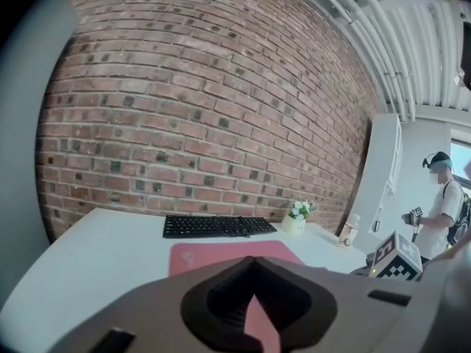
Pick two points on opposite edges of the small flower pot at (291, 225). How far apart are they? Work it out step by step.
Physical size ≈ 11.2 cm
Edges: (282, 223), (303, 229)
Size in the image = √((303 - 282)² + (229 - 223)²) = 22 px
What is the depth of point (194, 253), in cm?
31.3
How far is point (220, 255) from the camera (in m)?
0.339
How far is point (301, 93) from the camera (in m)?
0.554
